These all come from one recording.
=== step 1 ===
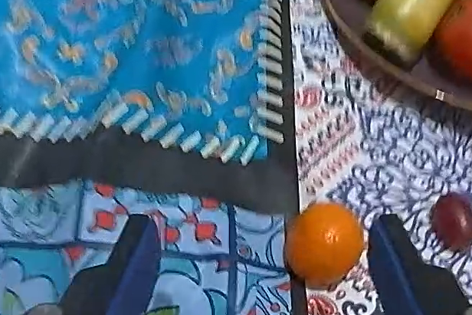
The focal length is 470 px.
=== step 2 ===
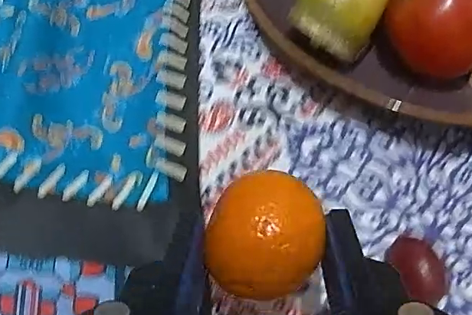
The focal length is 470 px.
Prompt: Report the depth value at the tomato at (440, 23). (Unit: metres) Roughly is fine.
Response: 0.18 m from the camera.

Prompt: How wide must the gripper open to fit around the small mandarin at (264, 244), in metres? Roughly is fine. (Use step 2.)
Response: 0.03 m wide.

